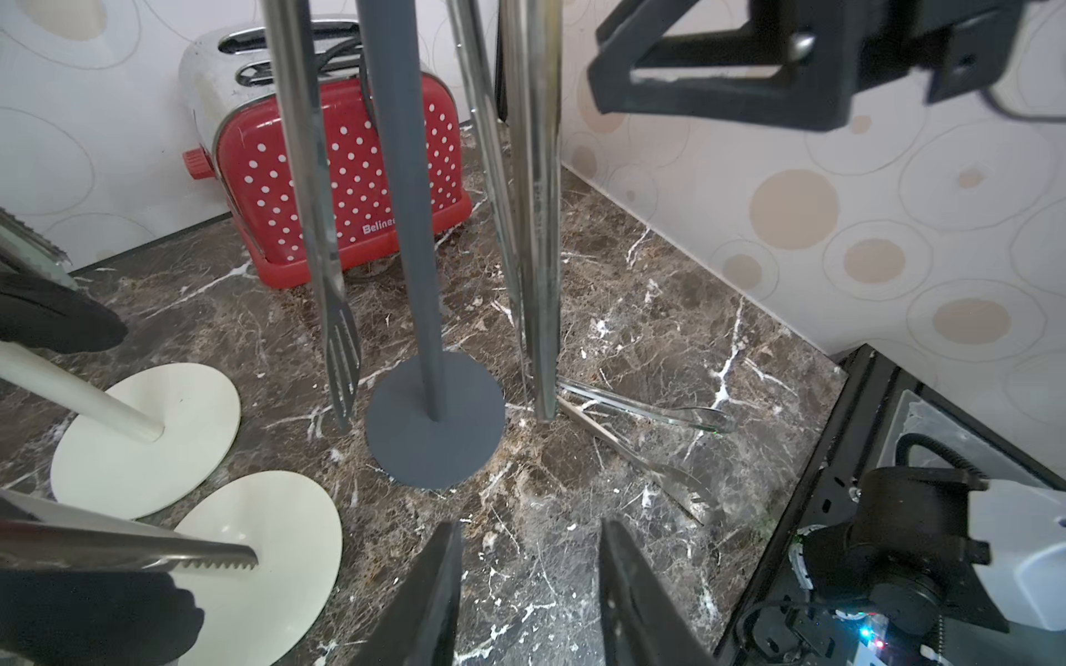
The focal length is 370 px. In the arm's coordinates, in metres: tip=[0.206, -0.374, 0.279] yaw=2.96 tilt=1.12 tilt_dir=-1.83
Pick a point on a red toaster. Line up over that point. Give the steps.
Red toaster: pixel (239, 156)
Going straight down, the gripper lands at: (482, 603)
Offset right in the image: about -0.240 m
Offset up in the image: about 0.295 m
Image right, in the arm's axes = (cos(yaw), sin(yaw)) = (cos(2.96), sin(2.96)) = (-0.984, 0.181)
Image up, in the arm's axes = (-sin(yaw), cos(yaw)) = (-0.181, -0.984)
Move = offset right * image right + offset up * image up = -0.240 * (-0.984, 0.181) + 0.295 * (-0.181, -0.984) = (0.183, -0.334) m
New position = tip + move = (0.206, -0.374) + (0.183, -0.334) = (0.389, -0.708) m
Length of the move = sqrt(0.183^2 + (-0.334)^2) = 0.381 m
Lined up already (within 0.02 m)? 0.381 >= 0.02, so no
